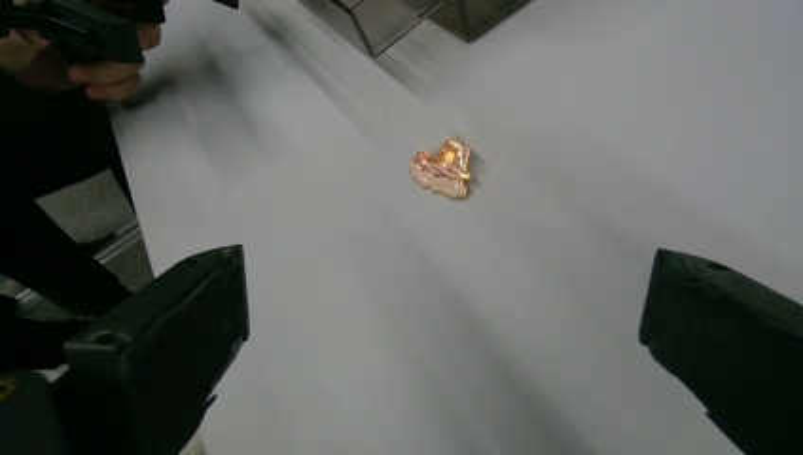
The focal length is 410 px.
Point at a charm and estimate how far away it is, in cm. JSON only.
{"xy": [442, 167], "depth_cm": 21.5}
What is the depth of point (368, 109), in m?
0.266
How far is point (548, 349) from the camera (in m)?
0.164
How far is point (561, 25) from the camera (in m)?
0.253
